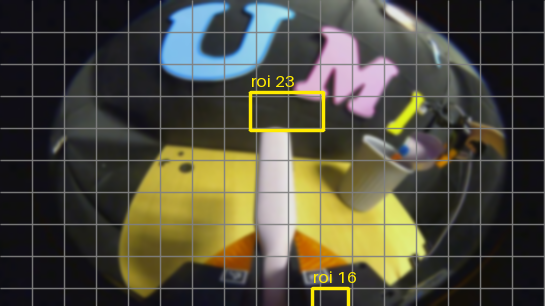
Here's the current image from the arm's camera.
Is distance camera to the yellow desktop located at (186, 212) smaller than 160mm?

Nope.

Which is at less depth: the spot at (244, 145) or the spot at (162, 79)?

Of the spot at (244, 145) and the spot at (162, 79), the shallower in depth is the spot at (162, 79).

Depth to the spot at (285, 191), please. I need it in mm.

The distance from the camera to the spot at (285, 191) is 121mm.

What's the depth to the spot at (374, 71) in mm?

The spot at (374, 71) is at a depth of 367mm.

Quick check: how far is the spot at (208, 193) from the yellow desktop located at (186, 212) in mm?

The estimated distance from the yellow desktop located at (186, 212) to the spot at (208, 193) is 95mm.

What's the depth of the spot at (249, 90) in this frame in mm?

The distance from the camera to the spot at (249, 90) is 401mm.

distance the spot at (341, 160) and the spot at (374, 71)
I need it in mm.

A string stretched from the spot at (341, 160) to the spot at (374, 71) would measure 477mm.

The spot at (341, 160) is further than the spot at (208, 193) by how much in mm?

In this image, the spot at (341, 160) is behind the spot at (208, 193) by roughly 272mm.

